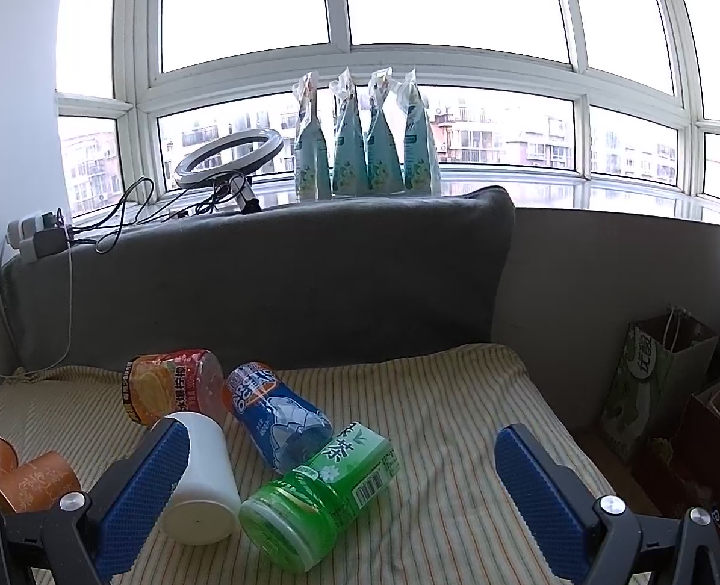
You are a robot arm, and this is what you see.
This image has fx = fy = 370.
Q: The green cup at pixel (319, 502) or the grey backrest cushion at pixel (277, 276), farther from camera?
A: When the green cup at pixel (319, 502) and the grey backrest cushion at pixel (277, 276) are compared by camera distance, the farther is the grey backrest cushion.
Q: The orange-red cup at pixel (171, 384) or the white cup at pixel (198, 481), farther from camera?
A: When the orange-red cup at pixel (171, 384) and the white cup at pixel (198, 481) are compared by camera distance, the farther is the orange-red cup.
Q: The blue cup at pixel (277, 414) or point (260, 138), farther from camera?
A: When the blue cup at pixel (277, 414) and point (260, 138) are compared by camera distance, the farther is point (260, 138).
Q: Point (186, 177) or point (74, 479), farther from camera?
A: When point (186, 177) and point (74, 479) are compared by camera distance, the farther is point (186, 177).
